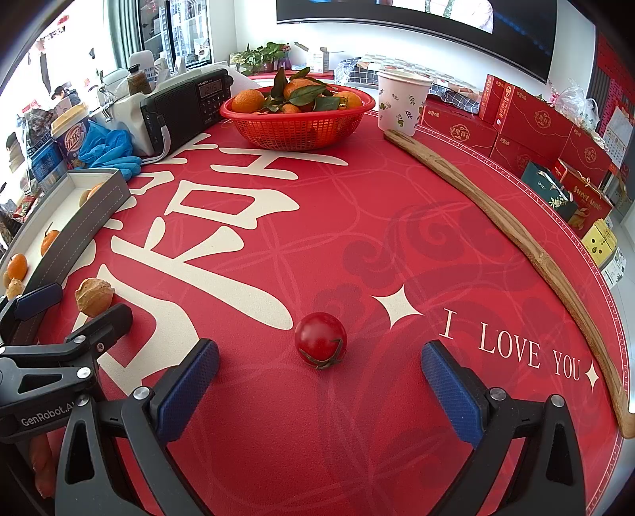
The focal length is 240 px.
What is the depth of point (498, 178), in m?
0.232
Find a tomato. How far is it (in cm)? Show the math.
Location: (320, 335)
Edges: (309, 314), (332, 364)
Size in pixels = √((332 - 309)² + (364 - 314)²) = 55 px
True size ≈ 2.4 cm
Distance from the camera = focal length × true size / size in pixels = 240 × 2.4 / 55 = 10.5 cm
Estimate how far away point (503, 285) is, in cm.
13.8
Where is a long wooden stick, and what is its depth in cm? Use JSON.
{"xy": [441, 167], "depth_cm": 21.2}
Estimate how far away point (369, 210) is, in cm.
17.7
